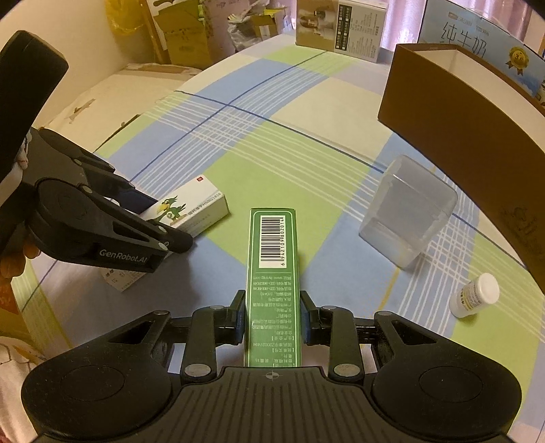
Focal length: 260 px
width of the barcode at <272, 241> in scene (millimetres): 14
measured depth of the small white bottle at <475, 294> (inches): 5.8
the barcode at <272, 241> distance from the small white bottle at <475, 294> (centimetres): 16.4
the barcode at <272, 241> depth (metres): 0.143
